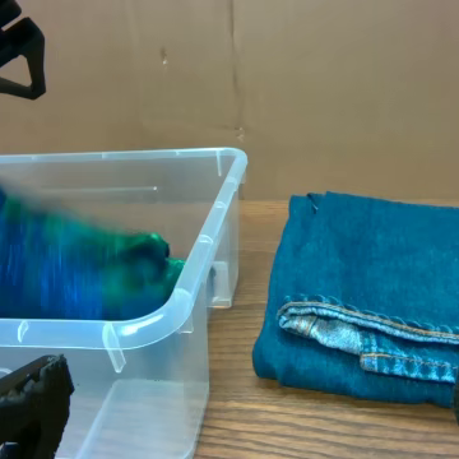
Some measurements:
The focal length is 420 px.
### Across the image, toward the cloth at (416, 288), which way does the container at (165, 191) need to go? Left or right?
Right.

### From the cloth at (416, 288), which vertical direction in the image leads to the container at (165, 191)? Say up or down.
Up.

